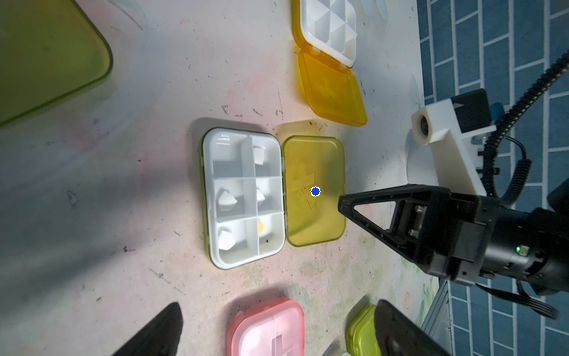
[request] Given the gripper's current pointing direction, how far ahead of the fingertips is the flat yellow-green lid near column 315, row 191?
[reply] The flat yellow-green lid near column 315, row 191 is 13.4 centimeters ahead.
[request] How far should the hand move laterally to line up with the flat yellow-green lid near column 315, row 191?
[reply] Looks like 4.1 centimeters right.
